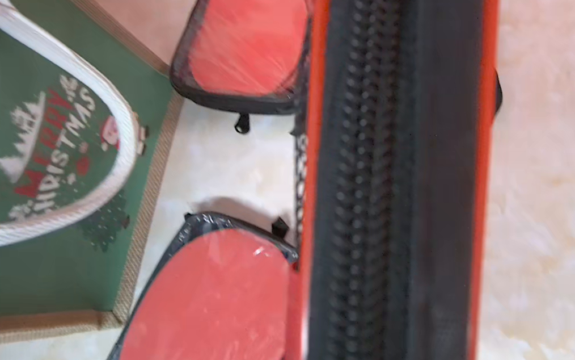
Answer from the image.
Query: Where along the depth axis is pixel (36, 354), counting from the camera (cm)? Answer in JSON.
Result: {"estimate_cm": 45.5}
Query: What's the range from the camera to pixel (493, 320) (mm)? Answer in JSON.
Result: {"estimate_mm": 328}
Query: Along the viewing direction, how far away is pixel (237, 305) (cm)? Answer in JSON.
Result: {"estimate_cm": 37.8}
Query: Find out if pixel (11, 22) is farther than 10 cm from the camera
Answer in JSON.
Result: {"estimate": true}
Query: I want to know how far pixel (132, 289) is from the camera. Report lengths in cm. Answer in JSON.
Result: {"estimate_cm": 43.9}
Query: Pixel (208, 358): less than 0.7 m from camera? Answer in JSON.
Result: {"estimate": true}
